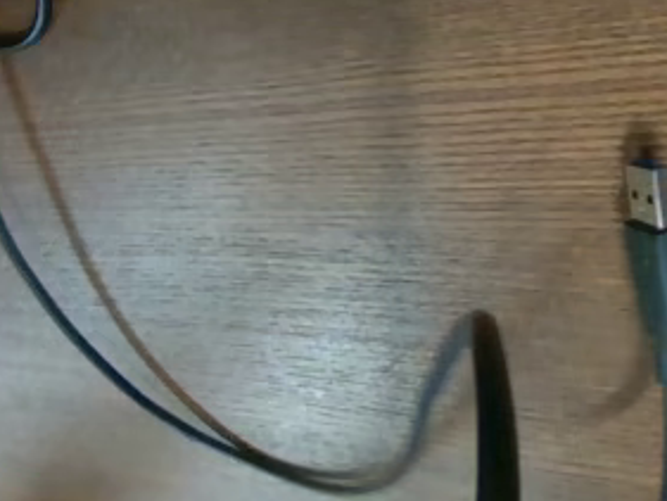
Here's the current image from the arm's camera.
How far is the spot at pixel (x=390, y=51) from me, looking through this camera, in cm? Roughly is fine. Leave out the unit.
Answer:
18
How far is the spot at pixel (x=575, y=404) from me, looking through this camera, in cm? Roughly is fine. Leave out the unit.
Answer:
19
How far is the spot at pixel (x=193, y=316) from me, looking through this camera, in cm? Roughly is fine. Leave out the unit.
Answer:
26
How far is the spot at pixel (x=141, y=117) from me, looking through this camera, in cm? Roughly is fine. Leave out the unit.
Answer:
23
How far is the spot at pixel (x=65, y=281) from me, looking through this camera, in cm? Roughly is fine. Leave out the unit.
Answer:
29
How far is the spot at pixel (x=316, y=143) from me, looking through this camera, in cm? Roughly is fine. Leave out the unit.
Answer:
20
